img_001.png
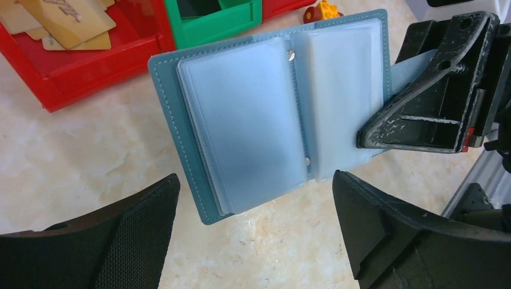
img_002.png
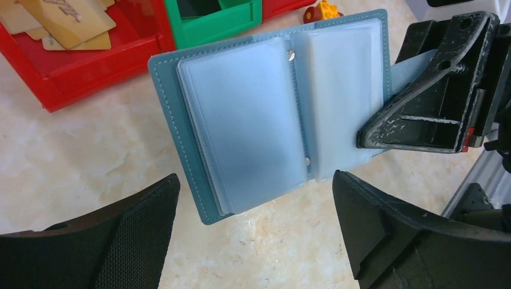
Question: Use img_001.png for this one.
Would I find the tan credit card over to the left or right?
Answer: left

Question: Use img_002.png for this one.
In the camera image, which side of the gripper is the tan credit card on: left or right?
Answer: left

